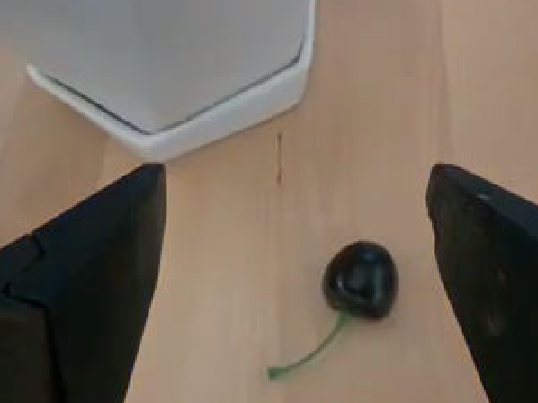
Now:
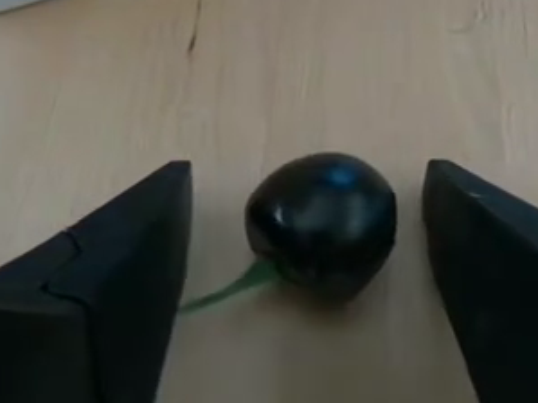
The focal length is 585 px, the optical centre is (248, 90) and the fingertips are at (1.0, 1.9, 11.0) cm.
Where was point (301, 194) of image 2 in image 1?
[349, 268]
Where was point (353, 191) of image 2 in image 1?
[376, 264]
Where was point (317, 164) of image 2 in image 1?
[357, 249]
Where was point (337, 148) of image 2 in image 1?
[366, 238]
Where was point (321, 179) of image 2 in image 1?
[359, 257]
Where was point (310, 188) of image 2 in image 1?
[354, 263]
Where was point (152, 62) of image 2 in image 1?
[256, 188]
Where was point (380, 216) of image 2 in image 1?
[390, 279]
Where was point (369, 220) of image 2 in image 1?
[385, 281]
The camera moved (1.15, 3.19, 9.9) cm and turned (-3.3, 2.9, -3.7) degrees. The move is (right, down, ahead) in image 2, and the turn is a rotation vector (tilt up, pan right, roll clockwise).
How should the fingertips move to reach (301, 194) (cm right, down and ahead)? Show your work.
In image 1: (349, 268)
Lens distortion: small
Without the rotation = (349, 268) rotated by (3.3, -2.9, 3.7) degrees = (307, 236)
Shift in y = 236 - 194 = 42 px
Pixels from centre = 236 - 90 = 146 px
Depth = (focal length · move down - pixels from centre · move ahead) / shift = (585 · 3.19 - 146 · 9.9) / 42 = (1866.15 - 1445.4) / 42 = 420.75 / 42 = 10.0 cm
Right of the camera = (x - centre x) · depth / focal length = (301 - 248) · 10.0 / 585 = 0.9 cm
Down from the camera = (y - centre y) · depth / focal length = (194 - 90) · 10.0 / 585 = 1.8 cm
From the fingertips = (right, down, depth) - fingertips = (0.9, 1.8, 10.0) - (1.0, 1.9, 11.0) = (-0.1, -0.1, -1.0) cm
Between the fingers? yes
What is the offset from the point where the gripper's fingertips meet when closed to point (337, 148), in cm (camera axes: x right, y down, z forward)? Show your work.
In image 1: (366, 238)
Lens distortion: small
Without the rotation = (366, 238) rotated by (3.3, -2.9, 3.7) degrees = (326, 208)
Shift in y = 208 - 148 = 60 px
Pixels from centre = 208 - 90 = 118 px
Depth = (focal length · move down - pixels from centre · move ahead) / shift = (585 · 3.19 - 118 · 9.9) / 60 = (1866.15 - 1168.2) / 60 = 697.95 / 60 = 11.6 cm
Right of the camera = (x - centre x) · depth / focal length = (337 - 248) · 11.6 / 585 = 1.8 cm
Down from the camera = (y - centre y) · depth / focal length = (148 - 90) · 11.6 / 585 = 1.2 cm
From the fingertips = (right, down, depth) - fingertips = (1.8, 1.2, 11.6) - (1.0, 1.9, 11.0) = (0.8, -0.7, 0.6) cm
Between the fingers? maybe
